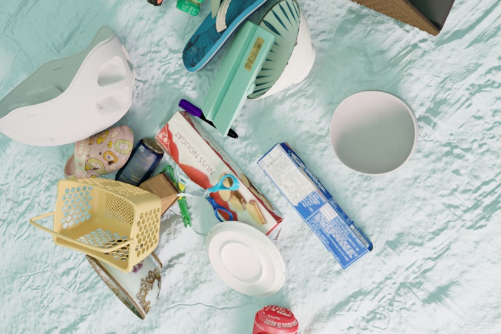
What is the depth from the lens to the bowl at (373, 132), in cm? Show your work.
Opposite edges: (329, 131), (418, 131)
Physical span parallel to the image plane ≈ 14.0 cm
Span in pixels = 418 - 329 = 89 px
Focal length ≈ 560 px
Distance from the camera = focal length * physical span / span in pixels = 560 * 14.0 / 89 = 88.1 cm
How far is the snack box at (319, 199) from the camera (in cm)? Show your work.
Opposite edges: (269, 149), (359, 258)
Physical span parallel to the image plane ≈ 23.4 cm
Span in pixels = sqrt((359 - 269)^2 + (258 - 149)^2) = 141 px
Distance from the camera = focal length * physical span / span in pixels = 560 * 23.4 / 141 = 92.9 cm
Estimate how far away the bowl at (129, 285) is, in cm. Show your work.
Opposite edges: (90, 265), (162, 265)
Physical span parallel to the image plane ≈ 13.4 cm
Span in pixels = 162 - 90 = 72 px
Distance from the camera = focal length * physical span / span in pixels = 560 * 13.4 / 72 = 104.2 cm
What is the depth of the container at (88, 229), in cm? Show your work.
Opposite edges: (56, 200), (158, 241)
Physical span parallel to the image plane ≈ 19.2 cm
Span in pixels = sqrt((158 - 56)^2 + (241 - 200)^2) = 110 px
Distance from the camera = focal length * physical span / span in pixels = 560 * 19.2 / 110 = 97.7 cm
